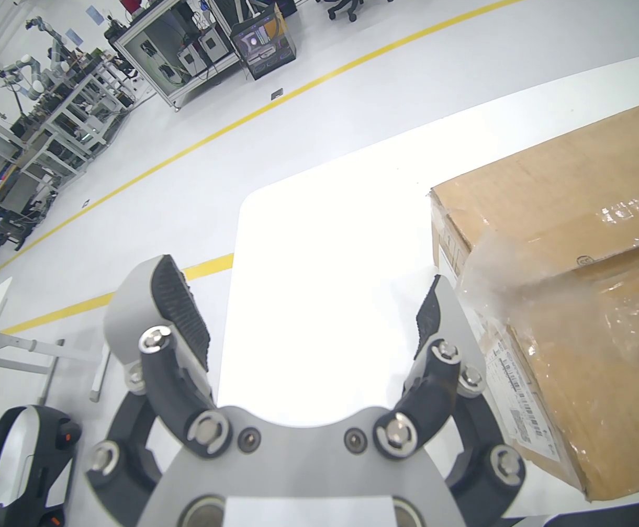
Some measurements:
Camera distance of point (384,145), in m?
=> 0.518 m
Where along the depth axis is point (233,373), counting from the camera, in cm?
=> 41.6 cm
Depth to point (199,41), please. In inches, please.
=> 93.0 in
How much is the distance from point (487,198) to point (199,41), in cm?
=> 337.9 cm
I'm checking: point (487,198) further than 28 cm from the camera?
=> no
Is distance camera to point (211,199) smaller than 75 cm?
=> no
